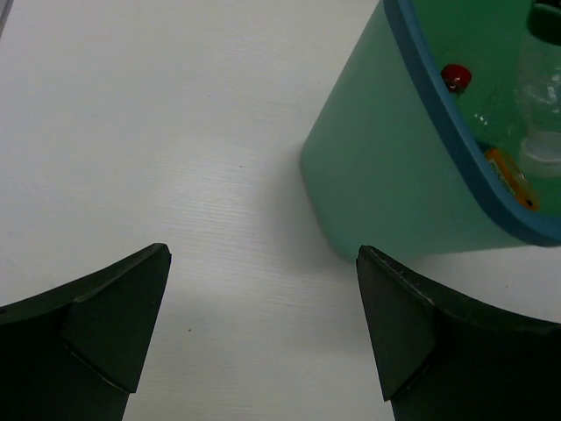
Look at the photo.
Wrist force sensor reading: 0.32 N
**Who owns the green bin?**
Can't tell from the photo.

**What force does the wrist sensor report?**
0.32 N

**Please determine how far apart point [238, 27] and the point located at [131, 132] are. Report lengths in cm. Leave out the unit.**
21.2

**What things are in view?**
A green bin with a blue rim, a clear plastic item, a small red item and an orange item inside it, a white surface, and two black gripper fingers.

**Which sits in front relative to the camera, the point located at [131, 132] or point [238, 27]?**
point located at [131, 132]

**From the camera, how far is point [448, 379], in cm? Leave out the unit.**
7.3

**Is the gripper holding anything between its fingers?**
No, nothing is between them.

